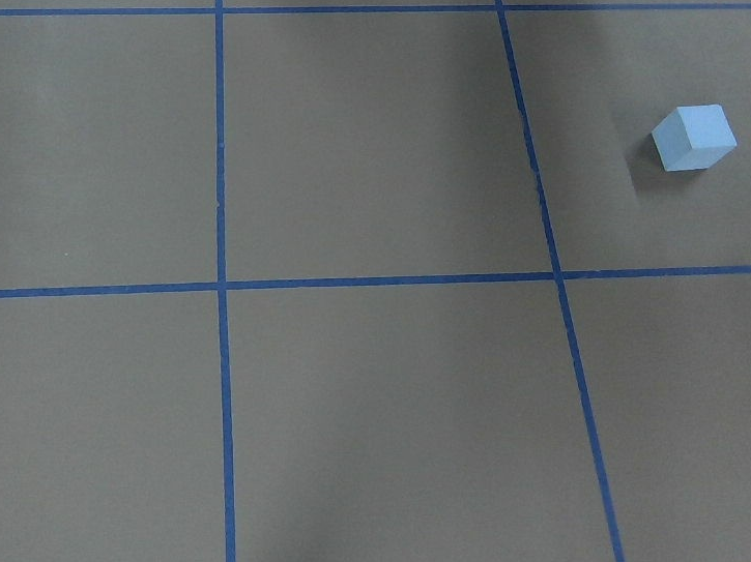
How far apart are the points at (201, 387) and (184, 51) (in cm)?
44.5
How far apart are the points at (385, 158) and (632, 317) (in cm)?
34.5
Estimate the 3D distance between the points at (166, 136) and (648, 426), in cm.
65.5
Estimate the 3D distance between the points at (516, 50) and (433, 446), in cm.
55.1
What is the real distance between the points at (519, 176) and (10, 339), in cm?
64.6
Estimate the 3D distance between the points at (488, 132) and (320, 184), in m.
0.236
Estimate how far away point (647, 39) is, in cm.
101.6
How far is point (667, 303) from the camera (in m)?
0.848
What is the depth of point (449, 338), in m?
0.817
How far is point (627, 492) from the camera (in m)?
0.758
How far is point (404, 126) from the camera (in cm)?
93.1
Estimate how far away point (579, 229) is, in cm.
88.2
